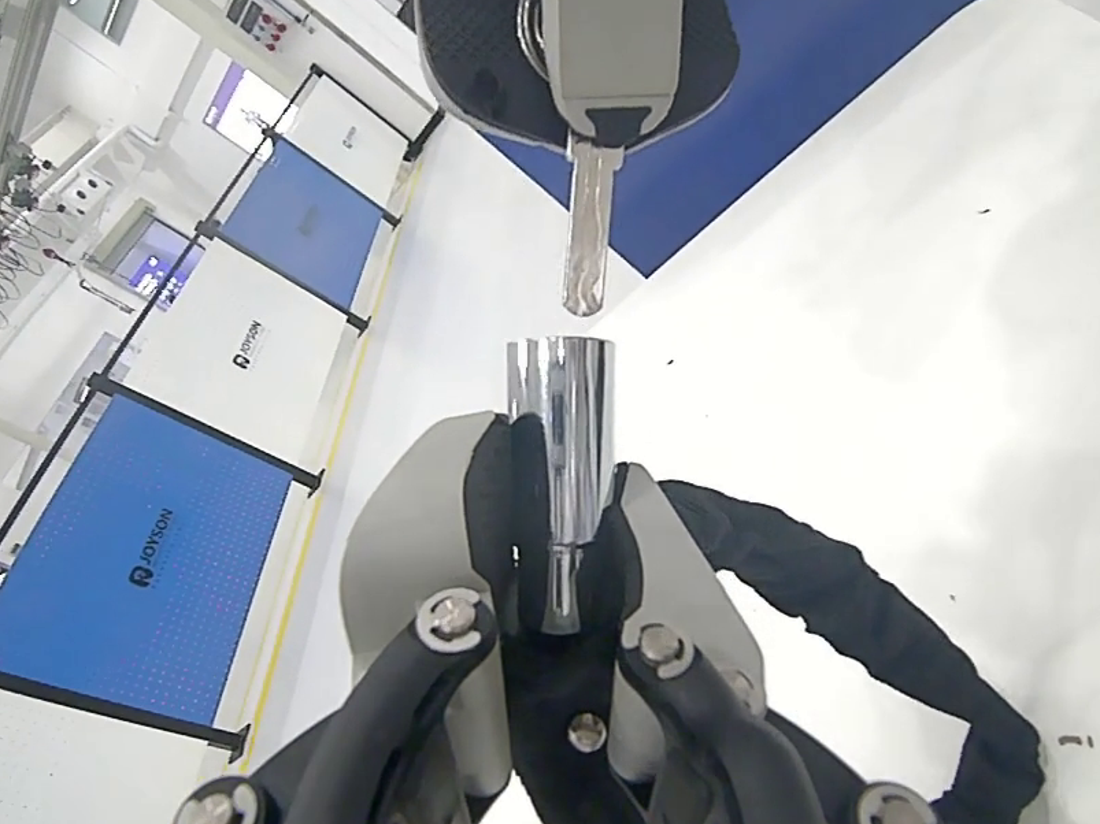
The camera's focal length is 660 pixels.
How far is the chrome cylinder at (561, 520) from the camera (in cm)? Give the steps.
Real size ~ 5.1 cm
Edge pixels: (560, 337), (563, 634)
Size in the image = sqrt((563 - 560)**2 + (634 - 337)**2) = 297 px
Distance from the camera = focal length * real size / size in the image = 660 * 5.1 / 297 = 11.3 cm
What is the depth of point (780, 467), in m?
0.432
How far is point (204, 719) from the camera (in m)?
2.677
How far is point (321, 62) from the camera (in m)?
5.384
